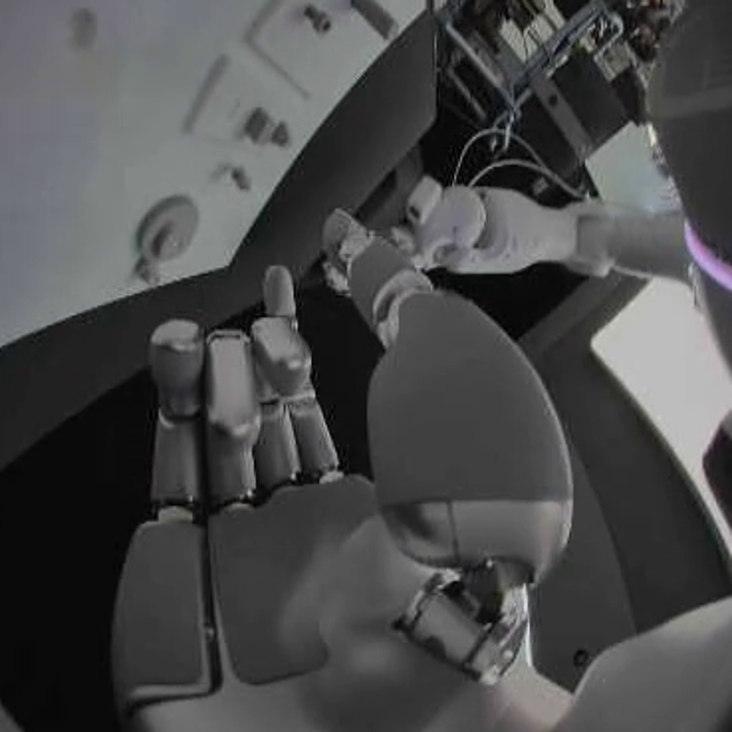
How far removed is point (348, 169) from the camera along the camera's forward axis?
1.447 ft

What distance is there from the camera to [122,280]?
0.175 m

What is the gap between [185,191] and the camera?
0.174m

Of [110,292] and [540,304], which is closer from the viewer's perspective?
[110,292]

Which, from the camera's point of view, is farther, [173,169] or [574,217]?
[574,217]

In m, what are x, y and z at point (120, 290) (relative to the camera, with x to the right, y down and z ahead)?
(-0.234, -0.050, 0.181)

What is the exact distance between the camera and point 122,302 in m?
0.204

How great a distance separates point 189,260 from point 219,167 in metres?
0.114

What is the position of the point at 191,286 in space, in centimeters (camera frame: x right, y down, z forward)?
(-24.5, -8.4, 31.5)

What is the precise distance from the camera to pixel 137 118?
0.090 m

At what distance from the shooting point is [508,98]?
70.3 centimetres

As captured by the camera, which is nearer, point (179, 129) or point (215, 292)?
point (179, 129)

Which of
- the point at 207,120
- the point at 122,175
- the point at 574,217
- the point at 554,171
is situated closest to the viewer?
the point at 122,175

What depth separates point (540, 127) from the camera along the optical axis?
803 mm

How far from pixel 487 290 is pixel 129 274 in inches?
138.95

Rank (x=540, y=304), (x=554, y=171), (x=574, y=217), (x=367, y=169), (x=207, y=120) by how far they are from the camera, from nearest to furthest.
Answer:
(x=207, y=120) → (x=574, y=217) → (x=367, y=169) → (x=554, y=171) → (x=540, y=304)

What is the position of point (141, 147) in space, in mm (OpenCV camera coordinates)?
(-144, -109, 107)

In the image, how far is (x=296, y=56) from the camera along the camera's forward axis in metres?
0.145

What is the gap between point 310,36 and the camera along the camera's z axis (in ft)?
0.447

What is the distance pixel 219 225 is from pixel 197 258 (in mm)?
46

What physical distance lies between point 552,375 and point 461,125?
2411 mm

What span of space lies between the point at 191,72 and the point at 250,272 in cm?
38.1

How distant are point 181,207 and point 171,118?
71 millimetres
